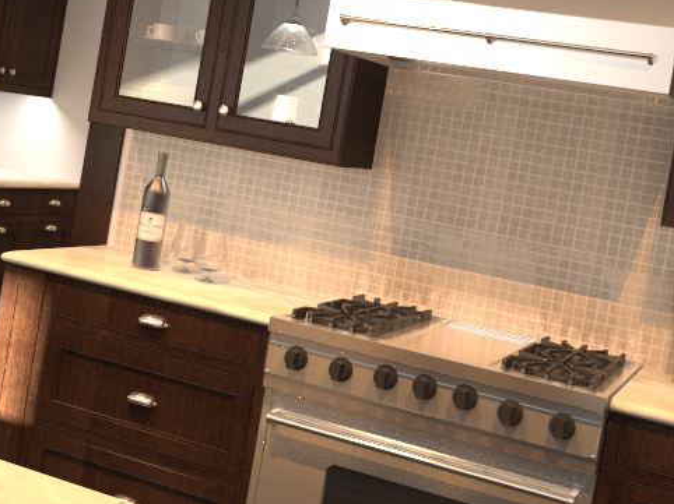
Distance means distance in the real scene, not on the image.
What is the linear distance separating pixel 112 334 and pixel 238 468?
0.54m

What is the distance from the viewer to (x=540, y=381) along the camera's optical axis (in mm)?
3152

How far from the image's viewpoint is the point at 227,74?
383cm

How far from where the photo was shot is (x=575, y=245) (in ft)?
12.4

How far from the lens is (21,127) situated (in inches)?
268

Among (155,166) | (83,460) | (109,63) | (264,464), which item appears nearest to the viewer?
(264,464)

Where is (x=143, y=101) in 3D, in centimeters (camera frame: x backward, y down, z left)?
(-394, -49, 63)

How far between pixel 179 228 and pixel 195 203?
27cm

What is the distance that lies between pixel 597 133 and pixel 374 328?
95cm

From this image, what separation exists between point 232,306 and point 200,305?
96 millimetres

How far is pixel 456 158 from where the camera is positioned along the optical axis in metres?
3.90

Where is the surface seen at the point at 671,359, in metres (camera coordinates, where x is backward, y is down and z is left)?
(-3.70, 0.31, -0.97)

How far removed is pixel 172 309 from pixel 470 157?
105cm

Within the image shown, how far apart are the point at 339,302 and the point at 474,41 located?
940mm

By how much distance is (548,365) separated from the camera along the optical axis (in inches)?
135

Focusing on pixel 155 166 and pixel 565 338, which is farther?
pixel 155 166

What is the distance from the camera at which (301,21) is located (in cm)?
374

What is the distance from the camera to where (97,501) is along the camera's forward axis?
1.70 metres

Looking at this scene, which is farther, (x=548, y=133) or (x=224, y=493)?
(x=548, y=133)

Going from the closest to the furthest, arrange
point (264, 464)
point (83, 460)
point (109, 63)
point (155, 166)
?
point (264, 464)
point (83, 460)
point (109, 63)
point (155, 166)

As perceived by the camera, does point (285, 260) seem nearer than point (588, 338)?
No

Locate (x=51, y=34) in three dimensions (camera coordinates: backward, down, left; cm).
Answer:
(-660, -119, 156)

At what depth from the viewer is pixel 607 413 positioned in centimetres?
317
